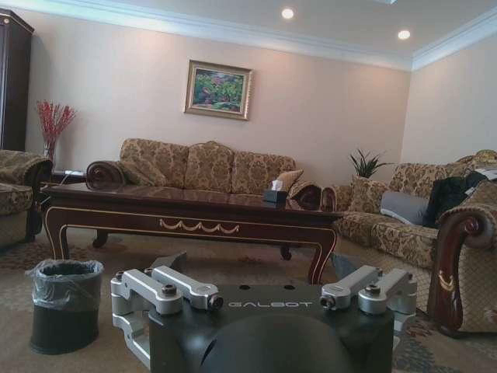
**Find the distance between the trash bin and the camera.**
1050 mm

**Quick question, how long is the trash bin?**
347 mm

